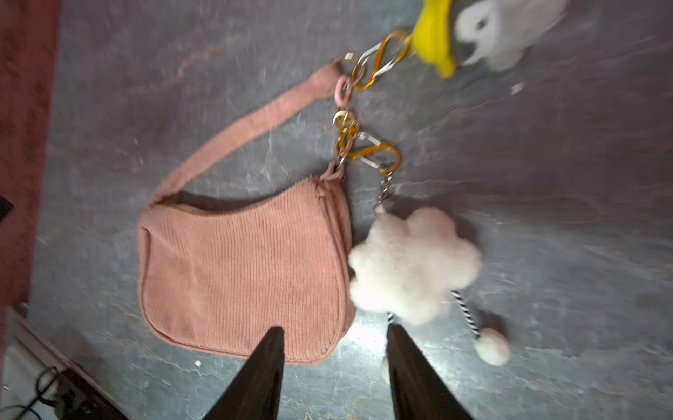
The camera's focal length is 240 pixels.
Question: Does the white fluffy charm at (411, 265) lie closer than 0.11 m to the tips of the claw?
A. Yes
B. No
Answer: A

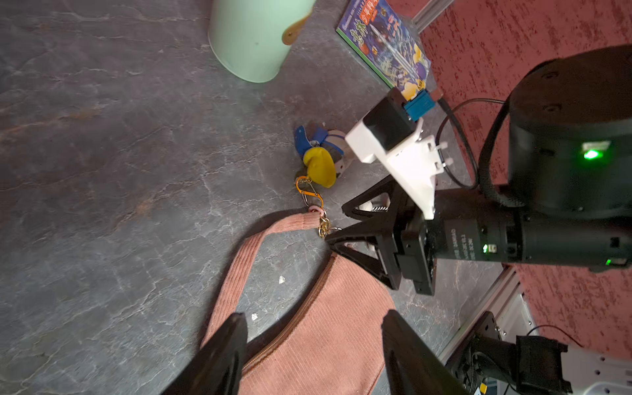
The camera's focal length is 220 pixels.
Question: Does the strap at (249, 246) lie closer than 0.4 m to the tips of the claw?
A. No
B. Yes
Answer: B

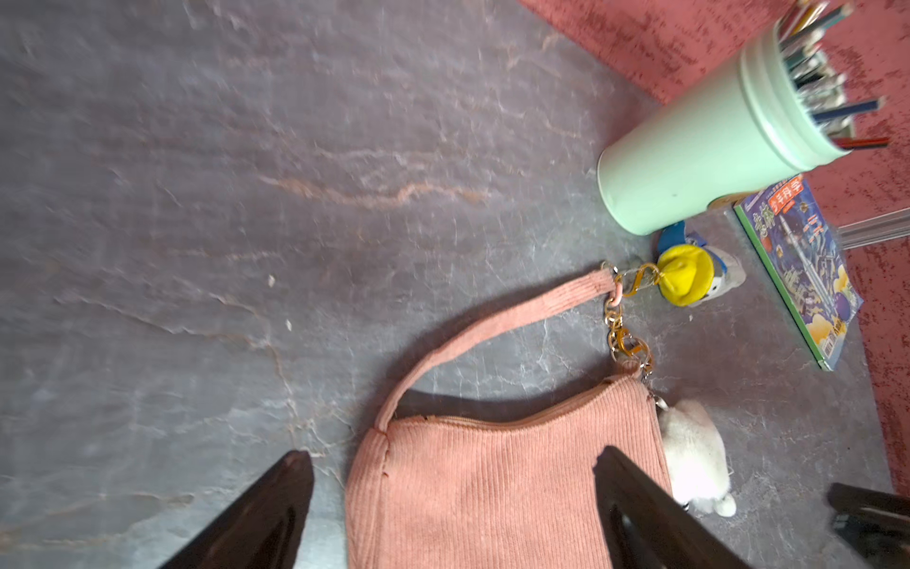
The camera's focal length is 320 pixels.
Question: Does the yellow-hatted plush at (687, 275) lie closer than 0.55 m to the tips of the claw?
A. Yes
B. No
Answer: A

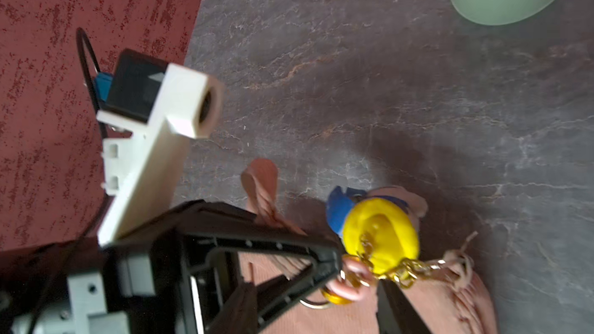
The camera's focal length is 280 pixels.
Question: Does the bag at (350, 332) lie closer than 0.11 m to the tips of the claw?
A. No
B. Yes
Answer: A

